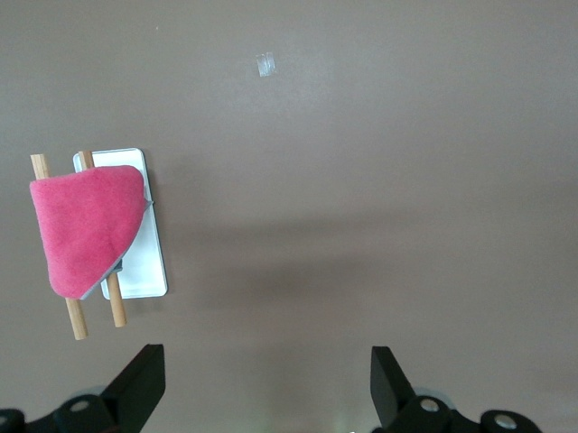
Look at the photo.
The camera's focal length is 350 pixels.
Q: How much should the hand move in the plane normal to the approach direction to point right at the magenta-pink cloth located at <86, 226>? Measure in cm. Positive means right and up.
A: [-25.1, 3.0]
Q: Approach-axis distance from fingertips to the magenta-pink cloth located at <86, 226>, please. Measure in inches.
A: 11.0
